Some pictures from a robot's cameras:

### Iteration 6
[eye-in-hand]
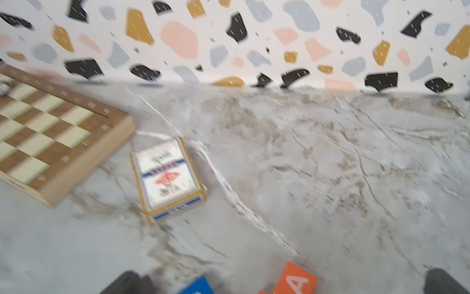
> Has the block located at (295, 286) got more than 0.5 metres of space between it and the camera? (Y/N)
N.
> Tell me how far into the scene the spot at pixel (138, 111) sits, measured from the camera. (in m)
0.441 metres.
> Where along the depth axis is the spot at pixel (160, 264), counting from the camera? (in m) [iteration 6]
0.293 metres.
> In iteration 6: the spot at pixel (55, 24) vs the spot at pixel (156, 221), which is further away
The spot at pixel (55, 24).

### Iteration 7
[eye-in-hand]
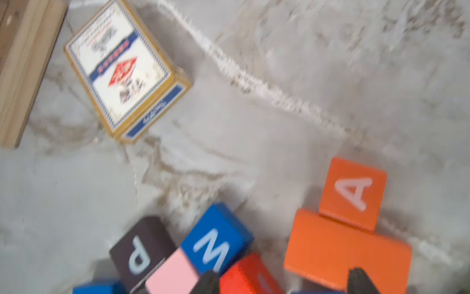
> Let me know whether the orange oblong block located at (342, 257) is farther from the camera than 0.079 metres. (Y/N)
Y.

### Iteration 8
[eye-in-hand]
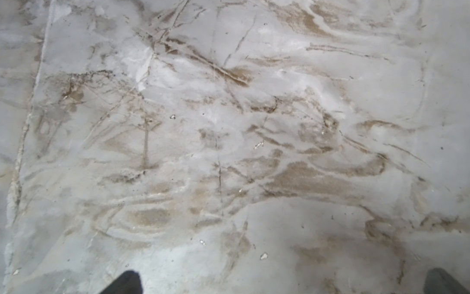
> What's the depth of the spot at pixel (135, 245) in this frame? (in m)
0.191 metres.
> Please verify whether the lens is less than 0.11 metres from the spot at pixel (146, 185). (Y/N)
N.
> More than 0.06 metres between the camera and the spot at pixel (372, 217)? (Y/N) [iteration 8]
Y.

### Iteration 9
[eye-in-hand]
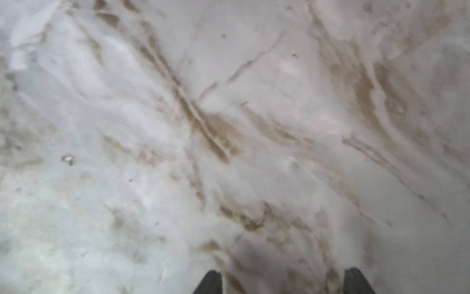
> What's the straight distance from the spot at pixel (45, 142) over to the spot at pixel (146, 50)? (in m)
0.045 metres.
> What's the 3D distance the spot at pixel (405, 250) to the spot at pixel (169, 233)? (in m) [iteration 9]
0.092 metres.
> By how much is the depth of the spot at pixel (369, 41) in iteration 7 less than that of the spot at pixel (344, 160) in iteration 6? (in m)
0.186 metres.
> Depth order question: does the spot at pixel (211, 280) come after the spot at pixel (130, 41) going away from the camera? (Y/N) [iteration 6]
N.
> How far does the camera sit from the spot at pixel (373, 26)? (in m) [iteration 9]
0.114 metres.
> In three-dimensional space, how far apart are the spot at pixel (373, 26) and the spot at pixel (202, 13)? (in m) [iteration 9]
0.072 metres.
